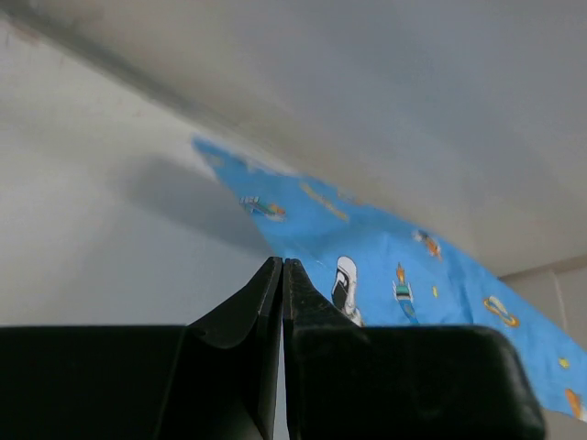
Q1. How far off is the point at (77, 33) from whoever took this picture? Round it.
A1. Close to 18 inches.

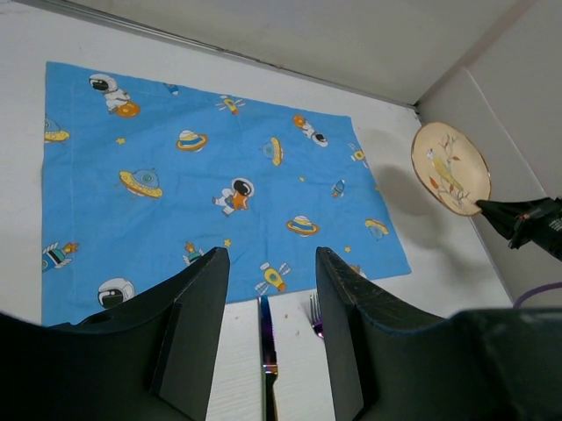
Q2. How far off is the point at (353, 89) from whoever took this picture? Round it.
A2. Close to 34 inches.

